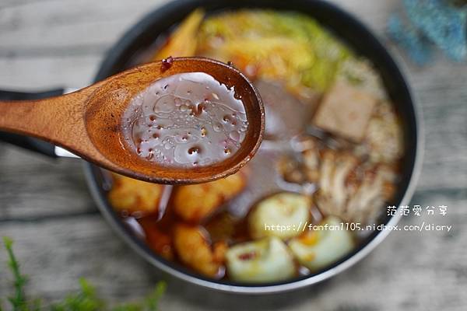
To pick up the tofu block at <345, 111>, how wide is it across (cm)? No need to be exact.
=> approx. 4 cm
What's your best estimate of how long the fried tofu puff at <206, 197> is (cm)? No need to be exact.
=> approx. 5 cm
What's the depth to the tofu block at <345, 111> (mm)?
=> approx. 496 mm
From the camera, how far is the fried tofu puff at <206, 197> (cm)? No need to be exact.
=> approx. 48 cm
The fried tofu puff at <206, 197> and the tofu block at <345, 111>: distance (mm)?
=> approx. 99 mm
